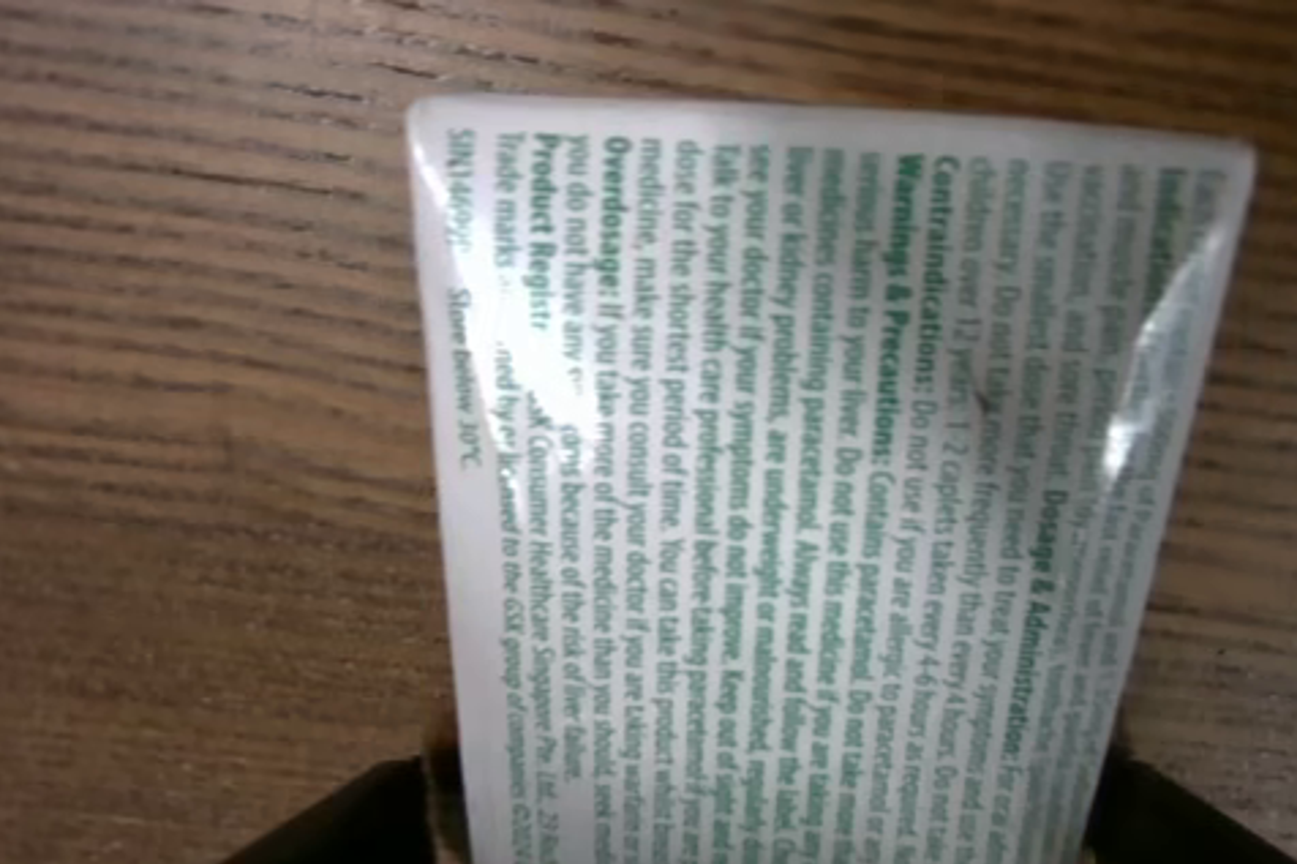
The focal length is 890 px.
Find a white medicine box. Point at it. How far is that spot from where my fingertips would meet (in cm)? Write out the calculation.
Where the fingertips would meet: at (763, 806), depth: about 9.5 cm
White medicine box: at (797, 491), depth: about 5.9 cm
Forward = object depth - fingertip depth = 5.9 - 9.5 = -3.6 cm
Right of the fingertips: about 0.3 cm
Down from the fingertips: about -3.4 cm
Total distance = sqrt(forward^2 + right^2 + down^2) = sqrt((-3.6)^2 + 0.3^2 + (-3.4)^2) = 5.0 cm
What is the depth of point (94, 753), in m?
0.105
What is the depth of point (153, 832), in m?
0.108
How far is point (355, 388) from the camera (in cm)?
8.8
